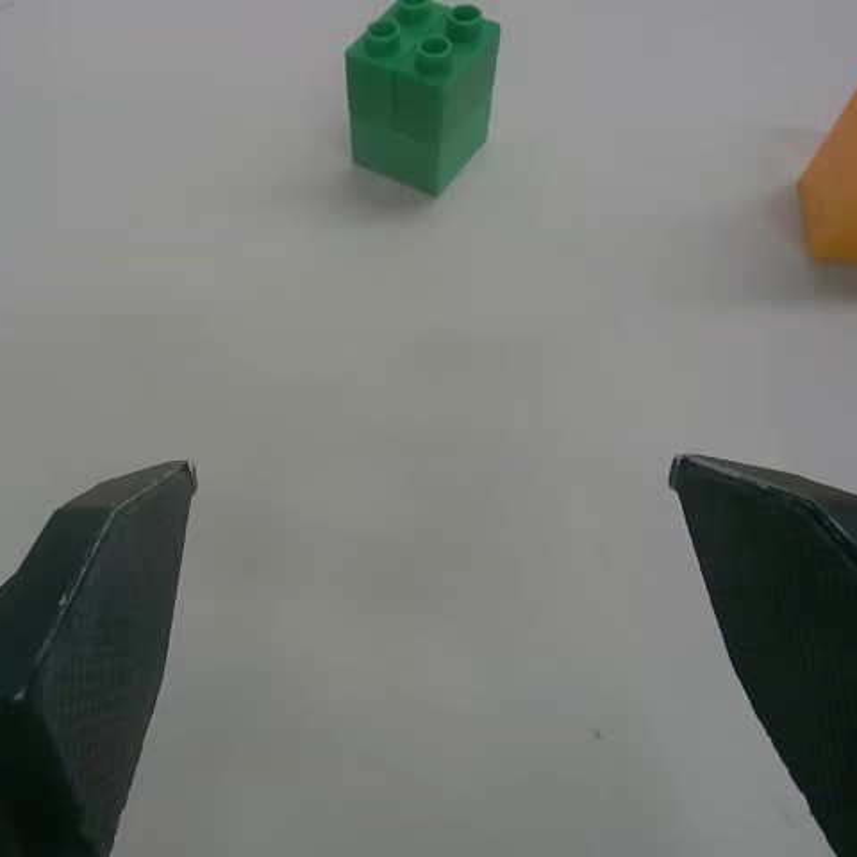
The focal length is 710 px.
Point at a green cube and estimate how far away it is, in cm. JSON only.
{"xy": [422, 63], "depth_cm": 18.0}
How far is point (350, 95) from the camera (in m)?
0.196
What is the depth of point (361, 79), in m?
0.190
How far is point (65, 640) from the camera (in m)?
0.060
